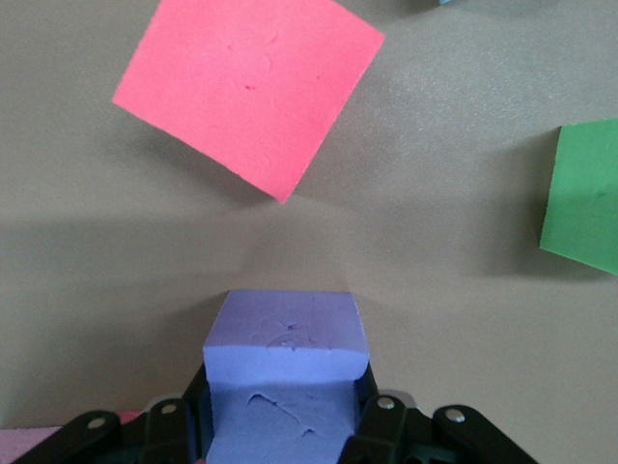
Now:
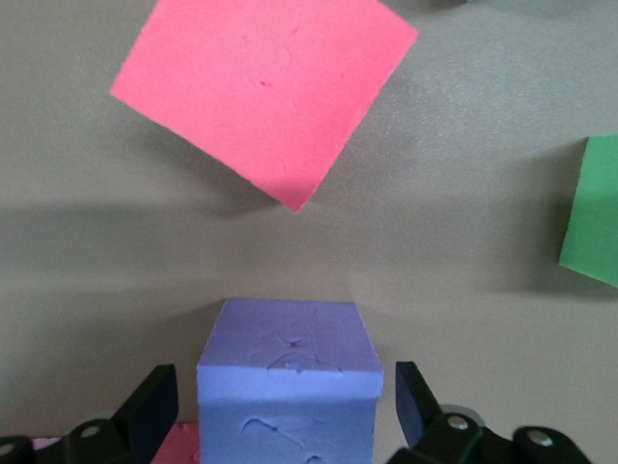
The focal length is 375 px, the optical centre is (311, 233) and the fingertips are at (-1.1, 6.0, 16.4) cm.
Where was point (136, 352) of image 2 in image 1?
[146, 342]
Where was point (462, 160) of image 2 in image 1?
[442, 153]
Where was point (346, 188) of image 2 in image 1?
[334, 182]
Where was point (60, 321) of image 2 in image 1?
[72, 316]
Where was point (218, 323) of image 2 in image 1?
[222, 310]
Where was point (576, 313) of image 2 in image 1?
[559, 294]
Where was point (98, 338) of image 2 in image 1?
[109, 331]
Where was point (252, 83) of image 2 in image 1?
[237, 87]
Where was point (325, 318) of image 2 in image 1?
[322, 306]
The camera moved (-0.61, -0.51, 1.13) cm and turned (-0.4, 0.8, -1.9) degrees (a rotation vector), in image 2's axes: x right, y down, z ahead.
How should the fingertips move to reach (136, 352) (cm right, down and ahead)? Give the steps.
In image 1: (146, 342)
Lens distortion: small
Corrected for the turn = (146, 342) rotated by (0.4, -0.8, 1.9) degrees = (137, 334)
Parallax in y = 334 - 352 = -18 px
Pixels from centre = 334 - 233 = 101 px
Depth = (focal length * move down - pixels from centre * move ahead) / parallax = (375 * (-0.51) - 101 * 1.13) / (-18) = (-191.25 - 114.13) / (-18) = -305.38 / (-18) = 17.0 cm
Right of the camera = (x - centre x) * depth / focal length = (136 - 311) * 17.0 / 375 = -7.9 cm
Down from the camera = (y - centre y) * depth / focal length = (352 - 233) * 17.0 / 375 = 5.4 cm
From the fingertips = (right, down, depth) - fingertips = (-7.9, 5.4, 17.0) - (-1.1, 6.0, 16.4) = (-6.8, -0.6, 0.6) cm
Would closing now pinch that exact spot? no
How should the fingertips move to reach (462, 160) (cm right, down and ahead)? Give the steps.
In image 1: (442, 153)
Lens distortion: small
Corrected for the turn = (442, 153) rotated by (0.4, -0.8, 1.9) degrees = (439, 155)
Parallax in x = 439 - 462 = -23 px
Pixels from centre = 439 - 311 = 128 px
Depth = (focal length * move right - pixels from centre * move ahead) / parallax = (375 * (-0.61) - 128 * 1.13) / (-23) = (-228.75 - 144.64) / (-23) = -373.39 / (-23) = 16.2 cm
Right of the camera = (x - centre x) * depth / focal length = (462 - 311) * 16.2 / 375 = 6.5 cm
Down from the camera = (y - centre y) * depth / focal length = (160 - 233) * 16.2 / 375 = -3.2 cm
From the fingertips = (right, down, depth) - fingertips = (6.5, -3.2, 16.2) - (-1.1, 6.0, 16.4) = (7.6, -9.2, -0.2) cm
Would closing now pinch that exact spot? no
